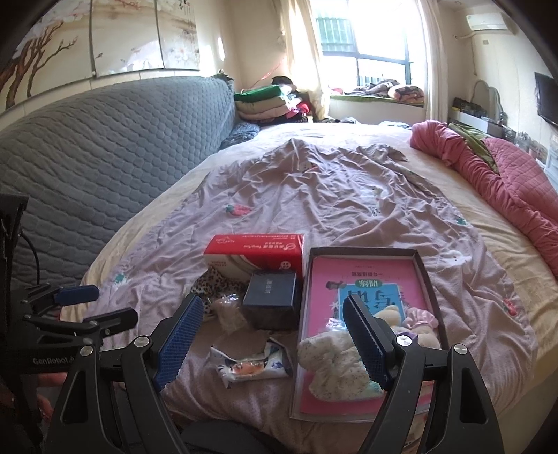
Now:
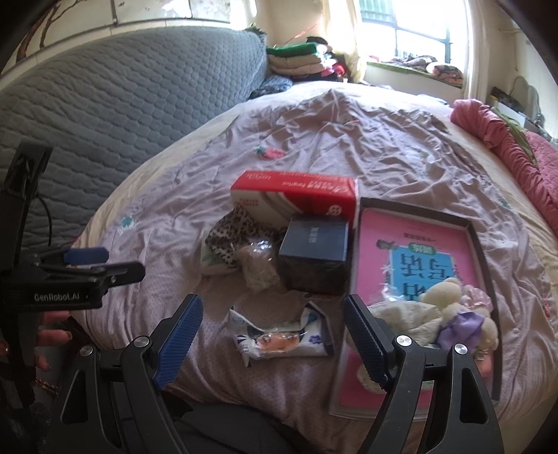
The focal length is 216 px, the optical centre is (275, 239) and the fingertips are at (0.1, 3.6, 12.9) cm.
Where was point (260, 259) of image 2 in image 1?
[230, 308]
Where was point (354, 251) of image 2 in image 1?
[303, 295]
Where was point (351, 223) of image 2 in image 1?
[299, 273]
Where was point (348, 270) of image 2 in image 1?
[298, 311]
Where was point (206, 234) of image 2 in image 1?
[188, 290]
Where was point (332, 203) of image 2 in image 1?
[282, 259]
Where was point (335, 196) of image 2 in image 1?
[285, 253]
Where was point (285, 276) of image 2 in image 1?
[251, 319]
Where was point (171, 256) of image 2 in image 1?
[162, 308]
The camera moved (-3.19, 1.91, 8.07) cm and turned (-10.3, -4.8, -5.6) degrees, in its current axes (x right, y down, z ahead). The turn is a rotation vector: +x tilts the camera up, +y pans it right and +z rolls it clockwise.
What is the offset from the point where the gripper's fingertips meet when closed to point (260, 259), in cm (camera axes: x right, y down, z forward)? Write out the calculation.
Match in image 1: (230, 308)
Lens distortion: too large to triangulate
Depth by eye ≈ 26.3 cm
Right of the camera = (x - centre x) × depth / focal length = (260 - 275) × 26.3 / 216 = -1.8 cm
Down from the camera = (y - centre y) × depth / focal length = (259 - 239) × 26.3 / 216 = 2.4 cm
From the fingertips = (right, down, depth) - fingertips = (-1.8, 2.4, 26.3) - (0.1, 3.6, 12.9) = (-1.9, -1.2, 13.4) cm
Would the fingertips close on that exact spot? no
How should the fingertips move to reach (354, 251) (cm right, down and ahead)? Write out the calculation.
Match in image 1: (303, 295)
Lens distortion: too large to triangulate
Depth by eye ≈ 25.5 cm
Right of the camera ≈ 9.8 cm
Down from the camera ≈ 1.5 cm
From the fingertips = (right, down, depth) - fingertips = (9.8, 1.5, 25.5) - (0.1, 3.6, 12.9) = (9.7, -2.1, 12.6) cm
Would the fingertips close on that exact spot? no
